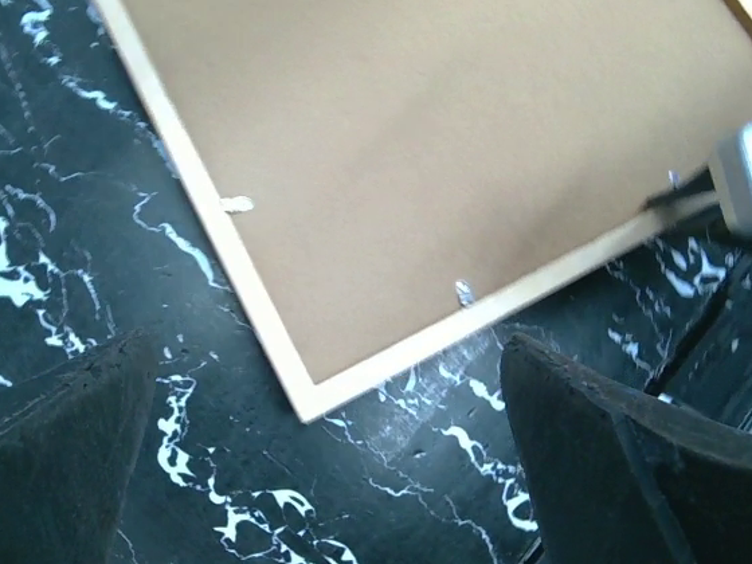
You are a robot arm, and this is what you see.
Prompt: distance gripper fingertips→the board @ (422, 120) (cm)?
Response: 28.5 centimeters

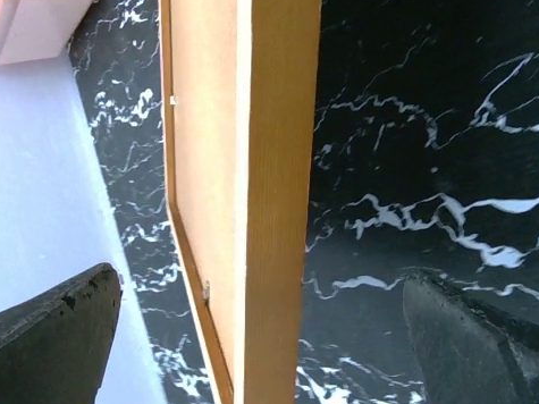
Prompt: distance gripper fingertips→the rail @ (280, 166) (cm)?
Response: 3.3 centimeters

